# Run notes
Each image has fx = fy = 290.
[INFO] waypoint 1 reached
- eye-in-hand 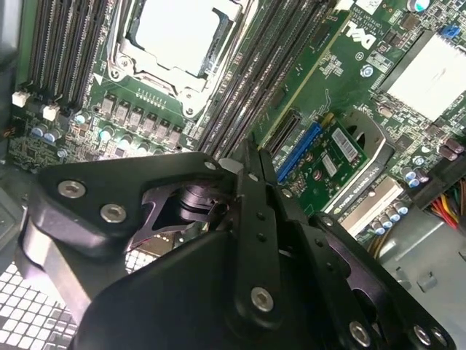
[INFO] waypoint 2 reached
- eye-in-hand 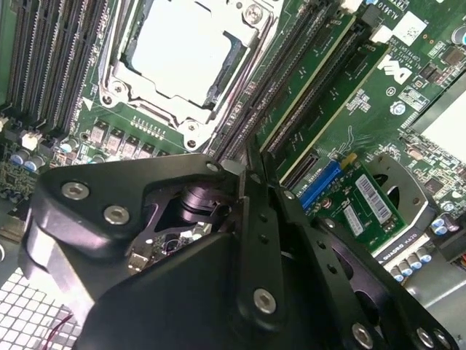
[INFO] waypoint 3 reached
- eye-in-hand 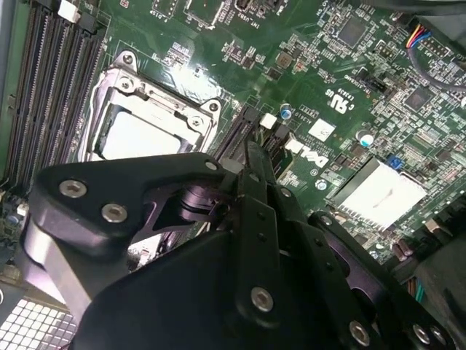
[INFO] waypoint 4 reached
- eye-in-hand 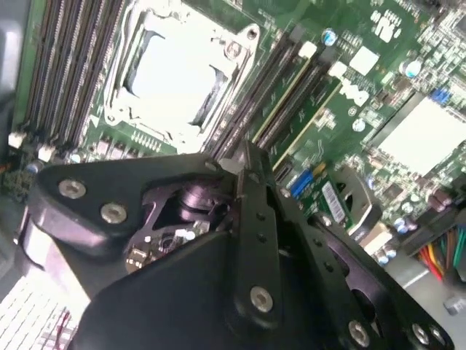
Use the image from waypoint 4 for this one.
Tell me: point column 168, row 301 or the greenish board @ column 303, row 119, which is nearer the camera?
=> point column 168, row 301
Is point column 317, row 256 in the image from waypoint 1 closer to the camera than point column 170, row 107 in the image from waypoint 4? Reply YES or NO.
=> YES
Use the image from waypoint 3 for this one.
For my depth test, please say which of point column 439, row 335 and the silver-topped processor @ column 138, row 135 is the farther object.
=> the silver-topped processor @ column 138, row 135
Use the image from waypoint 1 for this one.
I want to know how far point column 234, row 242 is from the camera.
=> 8.3 cm
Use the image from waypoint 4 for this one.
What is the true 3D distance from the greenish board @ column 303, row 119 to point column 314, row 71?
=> 3.0 cm
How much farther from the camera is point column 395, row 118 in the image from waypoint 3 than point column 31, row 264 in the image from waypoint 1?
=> 10.1 cm
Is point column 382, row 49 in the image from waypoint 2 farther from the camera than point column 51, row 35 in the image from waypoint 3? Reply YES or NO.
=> NO
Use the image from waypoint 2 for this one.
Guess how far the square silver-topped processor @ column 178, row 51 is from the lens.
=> 14.8 cm
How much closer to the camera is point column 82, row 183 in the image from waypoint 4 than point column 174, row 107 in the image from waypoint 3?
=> 9.8 cm
